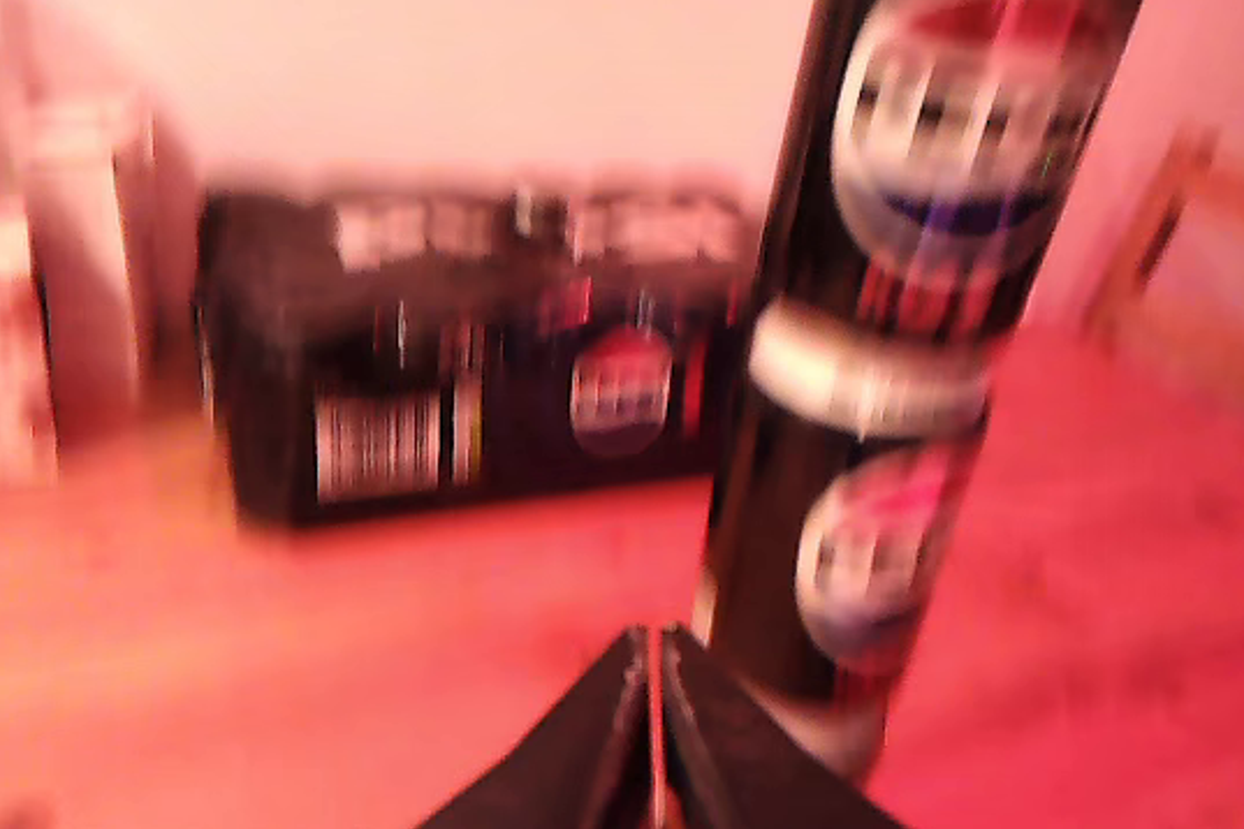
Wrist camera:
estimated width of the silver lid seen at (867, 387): 2.3 centimetres
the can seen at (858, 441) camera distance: 24.6 centimetres
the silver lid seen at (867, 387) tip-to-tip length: 5.7 centimetres
